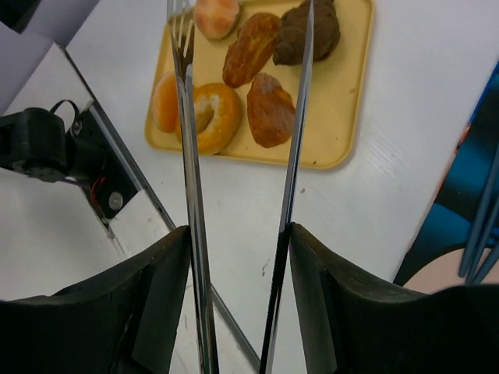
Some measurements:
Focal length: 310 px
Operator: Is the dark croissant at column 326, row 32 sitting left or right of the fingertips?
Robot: right
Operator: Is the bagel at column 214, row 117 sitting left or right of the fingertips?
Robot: left
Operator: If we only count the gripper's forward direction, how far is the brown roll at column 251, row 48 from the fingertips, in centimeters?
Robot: Roughly 30.1 centimeters ahead of the tips.
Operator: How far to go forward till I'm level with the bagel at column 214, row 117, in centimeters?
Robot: Looks like 23.5 centimeters.
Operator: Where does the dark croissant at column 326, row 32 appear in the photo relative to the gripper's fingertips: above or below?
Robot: The dark croissant at column 326, row 32 appears above the gripper's fingertips in the photo.
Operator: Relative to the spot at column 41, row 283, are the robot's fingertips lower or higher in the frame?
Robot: The robot's fingertips are higher in the frame.
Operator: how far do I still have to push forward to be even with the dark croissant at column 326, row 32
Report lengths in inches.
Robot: Around 10.0 inches to go.
